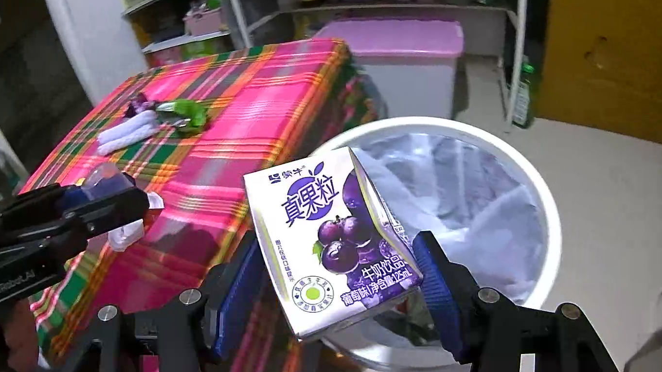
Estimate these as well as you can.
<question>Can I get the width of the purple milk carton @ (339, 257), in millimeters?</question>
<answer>Roughly 53 millimeters.</answer>
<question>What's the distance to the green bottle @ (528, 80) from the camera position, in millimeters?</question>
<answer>Roughly 837 millimeters.</answer>
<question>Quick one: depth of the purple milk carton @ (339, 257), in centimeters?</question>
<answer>Roughly 10.6 centimeters.</answer>
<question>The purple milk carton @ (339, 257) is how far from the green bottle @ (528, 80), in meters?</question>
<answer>Roughly 1.029 meters.</answer>
